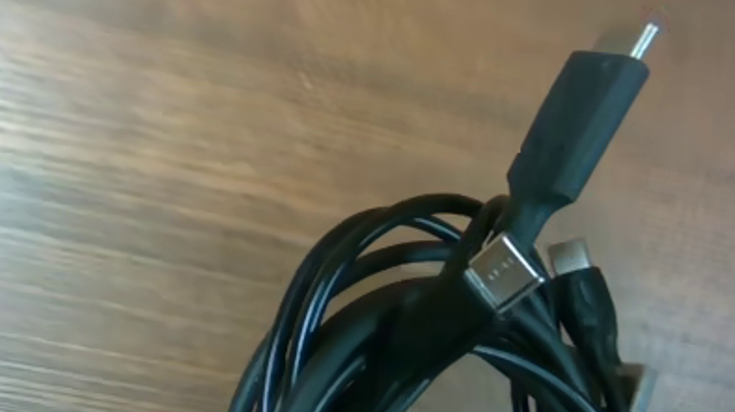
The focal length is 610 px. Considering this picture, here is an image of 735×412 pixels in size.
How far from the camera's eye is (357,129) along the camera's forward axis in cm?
19.5

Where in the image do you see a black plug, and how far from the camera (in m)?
(582,116), 0.105 m

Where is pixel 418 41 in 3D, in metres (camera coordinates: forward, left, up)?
(0.201, -0.015, 0.052)

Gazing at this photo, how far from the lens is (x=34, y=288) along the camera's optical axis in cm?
17.0

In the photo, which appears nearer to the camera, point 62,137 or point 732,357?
point 62,137

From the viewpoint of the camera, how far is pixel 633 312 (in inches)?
8.45

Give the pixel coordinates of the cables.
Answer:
(433, 317)

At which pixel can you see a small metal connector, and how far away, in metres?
(504,269), 0.103 metres

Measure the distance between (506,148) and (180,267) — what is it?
112 millimetres

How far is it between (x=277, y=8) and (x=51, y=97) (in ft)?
0.24

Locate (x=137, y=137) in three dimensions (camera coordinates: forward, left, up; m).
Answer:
(0.179, 0.070, 0.021)

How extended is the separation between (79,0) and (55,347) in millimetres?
106

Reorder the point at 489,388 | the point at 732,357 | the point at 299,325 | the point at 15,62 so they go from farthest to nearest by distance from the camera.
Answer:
the point at 732,357 → the point at 489,388 → the point at 15,62 → the point at 299,325

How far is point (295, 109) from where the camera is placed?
0.19 meters

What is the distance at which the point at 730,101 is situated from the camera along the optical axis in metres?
0.23

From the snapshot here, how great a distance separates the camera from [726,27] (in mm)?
226

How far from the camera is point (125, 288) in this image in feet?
0.58

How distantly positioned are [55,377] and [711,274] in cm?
21.9

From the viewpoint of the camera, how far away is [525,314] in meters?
0.11

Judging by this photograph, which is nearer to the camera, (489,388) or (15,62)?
(15,62)
